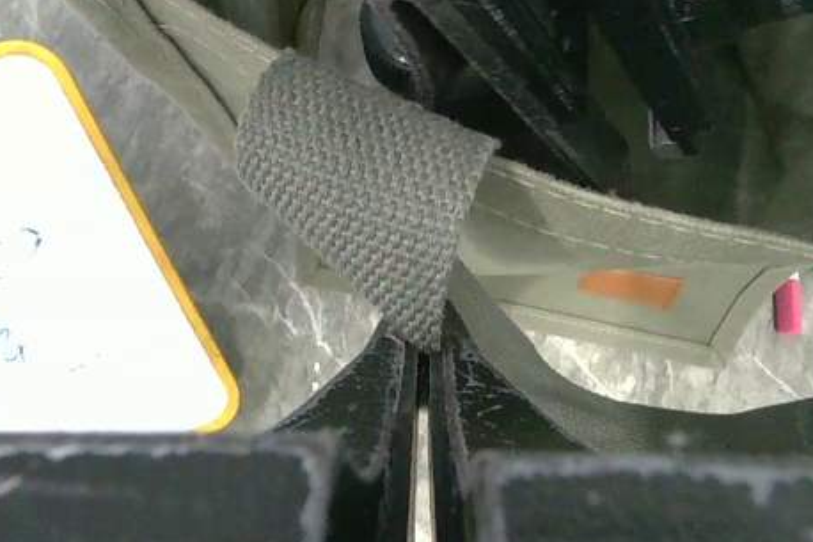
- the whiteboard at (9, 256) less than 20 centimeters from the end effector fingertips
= no
